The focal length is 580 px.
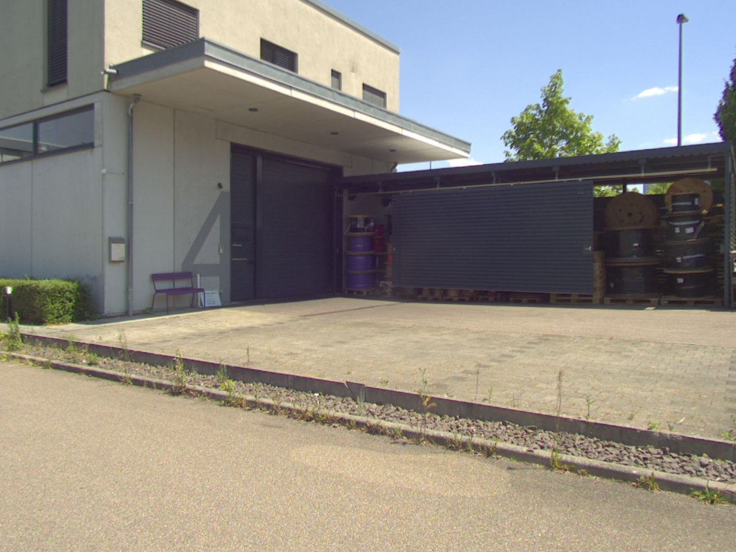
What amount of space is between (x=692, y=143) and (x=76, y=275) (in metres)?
13.9

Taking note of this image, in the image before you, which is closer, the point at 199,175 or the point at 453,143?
the point at 199,175

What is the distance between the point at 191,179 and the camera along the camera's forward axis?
13758 millimetres

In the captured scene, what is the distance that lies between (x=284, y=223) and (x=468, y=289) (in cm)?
571

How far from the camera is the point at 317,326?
36.0ft

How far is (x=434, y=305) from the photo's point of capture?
15645 mm

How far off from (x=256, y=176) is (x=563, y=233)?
832 centimetres

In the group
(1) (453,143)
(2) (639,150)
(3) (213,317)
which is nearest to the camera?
(3) (213,317)

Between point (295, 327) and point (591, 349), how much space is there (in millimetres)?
5052

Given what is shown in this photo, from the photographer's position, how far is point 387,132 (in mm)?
15854

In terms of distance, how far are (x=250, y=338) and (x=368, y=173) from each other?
12.2m

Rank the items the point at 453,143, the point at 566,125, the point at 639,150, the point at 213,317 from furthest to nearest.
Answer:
the point at 566,125
the point at 453,143
the point at 639,150
the point at 213,317

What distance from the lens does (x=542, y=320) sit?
1147 centimetres

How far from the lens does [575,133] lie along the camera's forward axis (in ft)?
75.1

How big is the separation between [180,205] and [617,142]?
54.5 ft

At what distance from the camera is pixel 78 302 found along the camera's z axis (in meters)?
11.4

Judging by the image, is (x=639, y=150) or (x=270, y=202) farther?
(x=270, y=202)

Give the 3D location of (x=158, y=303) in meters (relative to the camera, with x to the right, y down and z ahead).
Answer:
(-4.83, 0.61, 13.04)

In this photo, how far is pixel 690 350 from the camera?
7.93 metres

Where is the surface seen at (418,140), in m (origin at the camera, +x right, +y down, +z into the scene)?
(1.49, -3.93, 17.23)

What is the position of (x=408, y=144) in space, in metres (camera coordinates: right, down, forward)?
(1.22, -3.94, 17.81)

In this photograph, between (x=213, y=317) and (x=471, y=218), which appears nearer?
(x=213, y=317)

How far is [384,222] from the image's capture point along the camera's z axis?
21.4 meters
